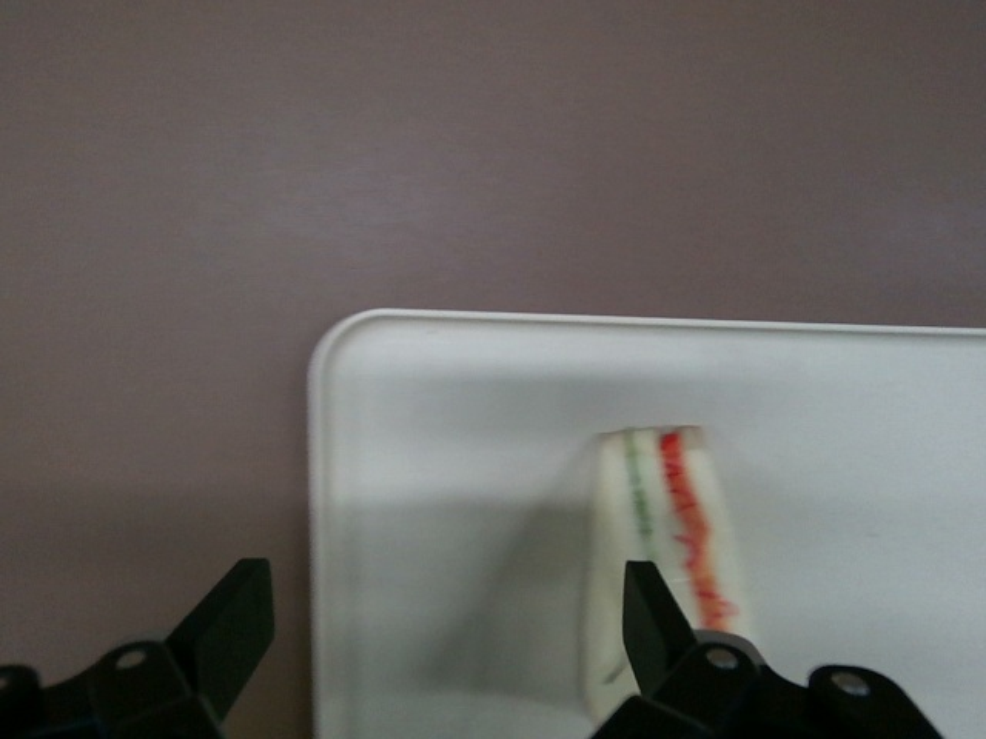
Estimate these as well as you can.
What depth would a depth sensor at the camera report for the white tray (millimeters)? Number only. 289
